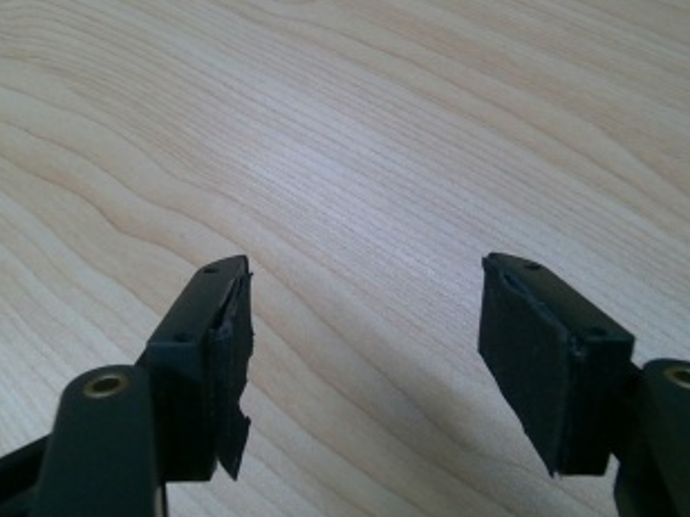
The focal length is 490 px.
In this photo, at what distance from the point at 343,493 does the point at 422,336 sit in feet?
0.158

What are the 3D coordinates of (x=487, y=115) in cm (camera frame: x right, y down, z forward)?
(5.1, -5.2, 17.7)

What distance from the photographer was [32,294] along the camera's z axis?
6.38 inches

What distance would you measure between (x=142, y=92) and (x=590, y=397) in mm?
196

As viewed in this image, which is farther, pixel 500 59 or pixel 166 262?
pixel 500 59

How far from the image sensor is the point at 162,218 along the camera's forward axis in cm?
17.0

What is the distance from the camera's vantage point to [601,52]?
0.185 metres

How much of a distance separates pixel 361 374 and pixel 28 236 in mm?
131

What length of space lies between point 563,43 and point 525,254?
92 mm

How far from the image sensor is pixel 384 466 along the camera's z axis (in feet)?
0.429

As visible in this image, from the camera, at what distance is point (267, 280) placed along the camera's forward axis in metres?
0.156

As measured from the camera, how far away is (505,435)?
5.19 inches

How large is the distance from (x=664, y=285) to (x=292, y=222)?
0.115 m

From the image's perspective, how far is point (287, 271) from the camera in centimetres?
15.7

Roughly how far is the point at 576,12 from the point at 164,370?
0.675 ft

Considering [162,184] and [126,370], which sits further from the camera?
[162,184]

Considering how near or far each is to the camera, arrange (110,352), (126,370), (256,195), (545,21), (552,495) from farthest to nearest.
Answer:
1. (545,21)
2. (256,195)
3. (110,352)
4. (552,495)
5. (126,370)

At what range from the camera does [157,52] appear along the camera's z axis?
0.681 feet

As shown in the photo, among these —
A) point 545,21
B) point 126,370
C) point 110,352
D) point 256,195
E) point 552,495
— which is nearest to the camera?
point 126,370

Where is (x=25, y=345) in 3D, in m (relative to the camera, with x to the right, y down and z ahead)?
(-0.104, 0.029, 0.154)

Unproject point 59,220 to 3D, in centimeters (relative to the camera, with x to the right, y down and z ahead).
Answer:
(-10.5, -1.4, 17.4)

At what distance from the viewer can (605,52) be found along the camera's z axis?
7.27 inches
